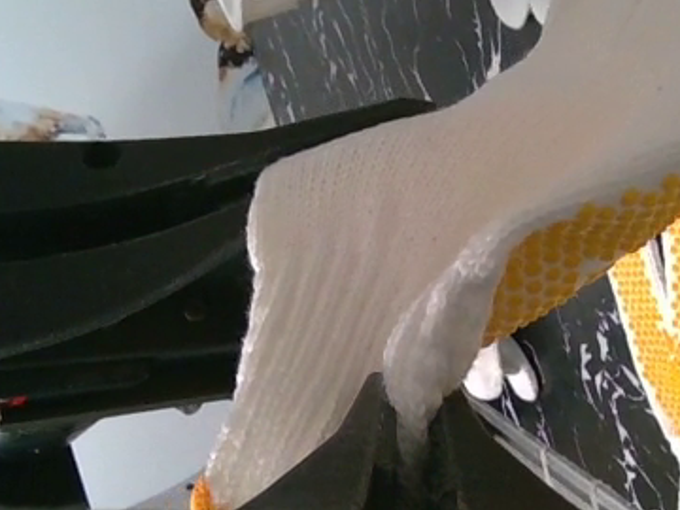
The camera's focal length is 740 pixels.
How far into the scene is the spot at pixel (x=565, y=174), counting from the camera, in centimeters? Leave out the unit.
12.9

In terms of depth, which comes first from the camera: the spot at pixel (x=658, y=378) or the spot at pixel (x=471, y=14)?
spot at pixel (x=658, y=378)

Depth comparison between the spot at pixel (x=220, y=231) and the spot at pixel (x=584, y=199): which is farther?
spot at pixel (x=220, y=231)

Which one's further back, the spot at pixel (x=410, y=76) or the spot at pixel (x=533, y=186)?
spot at pixel (x=410, y=76)

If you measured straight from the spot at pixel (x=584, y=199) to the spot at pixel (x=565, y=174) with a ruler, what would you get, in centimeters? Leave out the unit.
0.9

